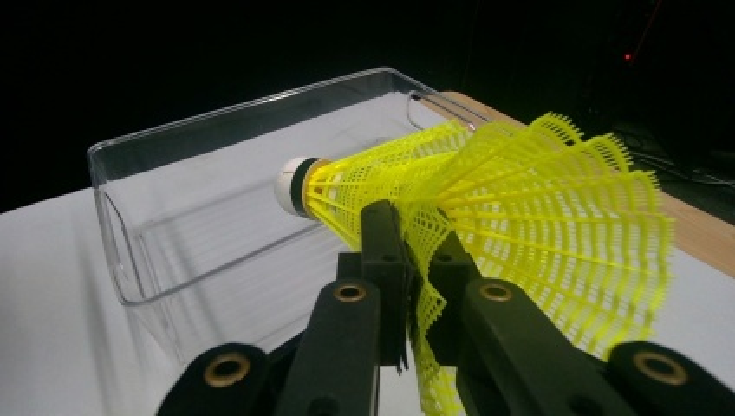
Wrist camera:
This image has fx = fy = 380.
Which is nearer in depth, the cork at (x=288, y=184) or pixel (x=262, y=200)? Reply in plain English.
The cork at (x=288, y=184) is closer to the camera.

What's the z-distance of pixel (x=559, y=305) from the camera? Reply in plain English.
12.2 cm from the camera.

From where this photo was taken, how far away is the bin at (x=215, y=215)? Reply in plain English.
Roughly 31.5 cm from the viewpoint.

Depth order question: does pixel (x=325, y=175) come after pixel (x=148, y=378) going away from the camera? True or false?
False

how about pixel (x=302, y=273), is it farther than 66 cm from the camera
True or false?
False

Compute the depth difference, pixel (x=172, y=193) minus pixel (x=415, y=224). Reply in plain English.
23.9 cm, approximately.

